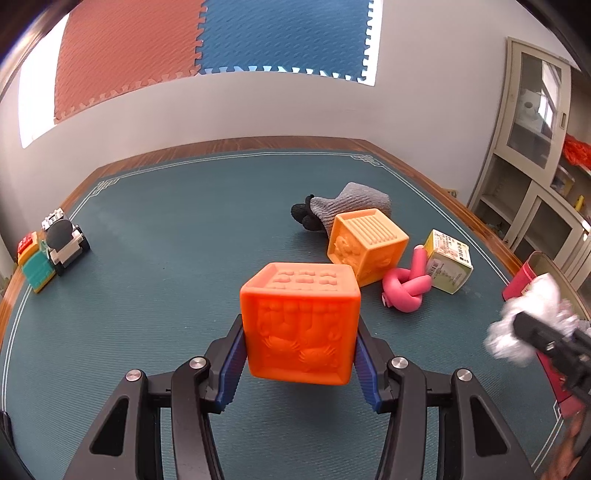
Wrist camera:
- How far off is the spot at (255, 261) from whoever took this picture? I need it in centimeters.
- 23 centimeters
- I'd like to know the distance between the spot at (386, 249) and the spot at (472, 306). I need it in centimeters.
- 14 centimeters
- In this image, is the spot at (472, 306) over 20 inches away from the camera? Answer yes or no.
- No
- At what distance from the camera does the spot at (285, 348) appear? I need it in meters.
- 0.10 meters
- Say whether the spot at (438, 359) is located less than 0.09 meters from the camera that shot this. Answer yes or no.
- No
